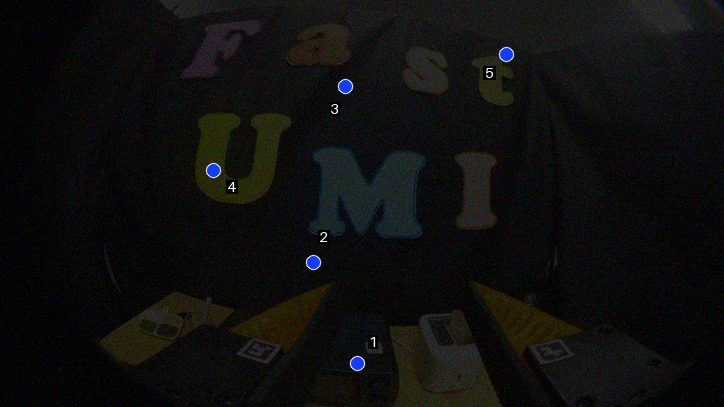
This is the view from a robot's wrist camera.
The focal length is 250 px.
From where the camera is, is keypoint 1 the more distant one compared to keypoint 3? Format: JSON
{"result": false}

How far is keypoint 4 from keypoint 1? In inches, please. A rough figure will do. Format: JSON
{"result_in": 25}

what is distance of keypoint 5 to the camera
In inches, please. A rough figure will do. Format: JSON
{"result_in": 26}

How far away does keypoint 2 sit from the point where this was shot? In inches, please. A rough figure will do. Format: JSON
{"result_in": 26}

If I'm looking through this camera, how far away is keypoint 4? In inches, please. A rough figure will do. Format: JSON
{"result_in": 25}

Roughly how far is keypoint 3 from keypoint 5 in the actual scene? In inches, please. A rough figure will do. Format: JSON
{"result_in": 25}

